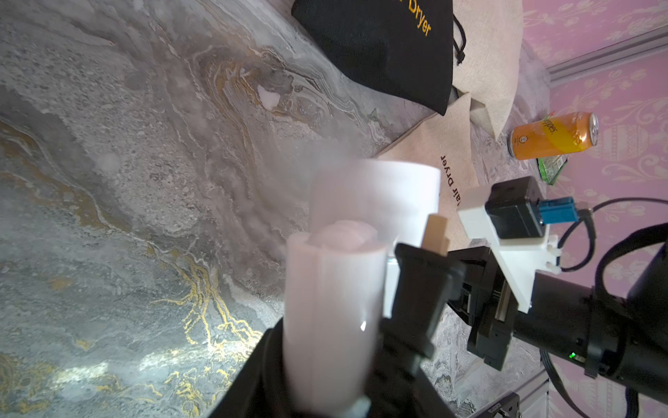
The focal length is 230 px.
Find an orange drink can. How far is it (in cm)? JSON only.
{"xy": [554, 136], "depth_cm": 41.7}
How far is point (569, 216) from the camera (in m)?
0.146
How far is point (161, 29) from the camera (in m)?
0.172
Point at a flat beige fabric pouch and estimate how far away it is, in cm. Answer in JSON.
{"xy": [434, 138], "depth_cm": 34.6}
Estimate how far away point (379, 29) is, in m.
0.201
